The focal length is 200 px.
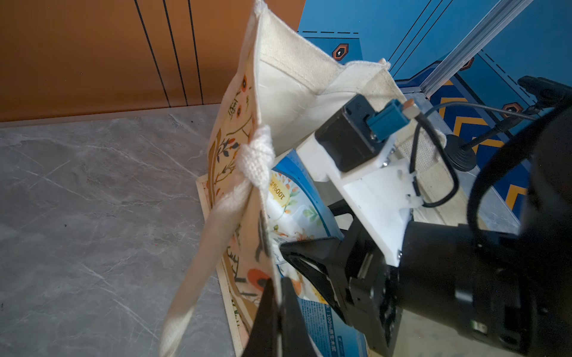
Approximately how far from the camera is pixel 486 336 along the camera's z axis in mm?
109

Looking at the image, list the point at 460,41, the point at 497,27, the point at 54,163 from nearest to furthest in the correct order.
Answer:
1. the point at 54,163
2. the point at 497,27
3. the point at 460,41

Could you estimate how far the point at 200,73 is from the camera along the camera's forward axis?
1.365 ft

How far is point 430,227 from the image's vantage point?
13.9 cm

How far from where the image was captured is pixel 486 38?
1.913ft

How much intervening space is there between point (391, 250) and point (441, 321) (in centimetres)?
5.1

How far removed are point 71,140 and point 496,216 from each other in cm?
98.6

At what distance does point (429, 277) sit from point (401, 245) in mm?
21

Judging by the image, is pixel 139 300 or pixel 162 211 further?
pixel 162 211

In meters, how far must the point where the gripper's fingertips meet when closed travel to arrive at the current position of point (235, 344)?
0.280

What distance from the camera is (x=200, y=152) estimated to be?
414 mm

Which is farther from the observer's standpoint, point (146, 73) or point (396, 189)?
point (146, 73)

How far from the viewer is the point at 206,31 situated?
1.147 ft

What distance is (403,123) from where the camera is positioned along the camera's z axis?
115 millimetres

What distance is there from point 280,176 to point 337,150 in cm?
6.7

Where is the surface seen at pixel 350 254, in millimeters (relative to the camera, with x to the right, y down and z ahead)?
(48, 52, 140)

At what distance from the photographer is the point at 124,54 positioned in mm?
341

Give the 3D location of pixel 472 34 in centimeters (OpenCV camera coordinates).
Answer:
(57.4, -39.5, 59.8)

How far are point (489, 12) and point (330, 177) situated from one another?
2.636 feet

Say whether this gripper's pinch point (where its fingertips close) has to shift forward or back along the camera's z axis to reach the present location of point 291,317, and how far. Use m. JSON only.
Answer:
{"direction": "back", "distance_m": 0.026}

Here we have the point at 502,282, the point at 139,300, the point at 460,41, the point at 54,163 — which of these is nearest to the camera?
the point at 502,282

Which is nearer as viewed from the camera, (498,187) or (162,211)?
(162,211)

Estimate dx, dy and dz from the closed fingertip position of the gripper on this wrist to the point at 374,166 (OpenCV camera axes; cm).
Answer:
(5.3, -5.5, 1.8)

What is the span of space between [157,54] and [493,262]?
489mm

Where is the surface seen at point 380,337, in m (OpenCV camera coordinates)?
(0.067, 0.103, 0.136)

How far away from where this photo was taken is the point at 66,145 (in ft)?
1.183

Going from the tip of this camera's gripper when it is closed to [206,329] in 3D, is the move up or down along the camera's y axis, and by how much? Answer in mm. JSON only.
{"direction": "down", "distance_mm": 164}
